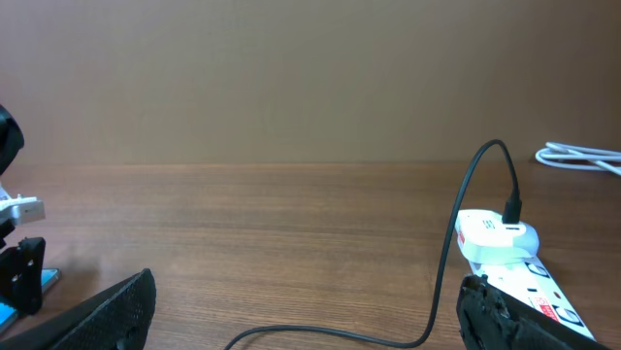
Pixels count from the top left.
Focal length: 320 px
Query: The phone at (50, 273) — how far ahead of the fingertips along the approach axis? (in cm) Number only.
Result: 21.9
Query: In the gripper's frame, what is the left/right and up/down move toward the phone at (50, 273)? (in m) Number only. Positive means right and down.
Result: (-0.312, 0.195)
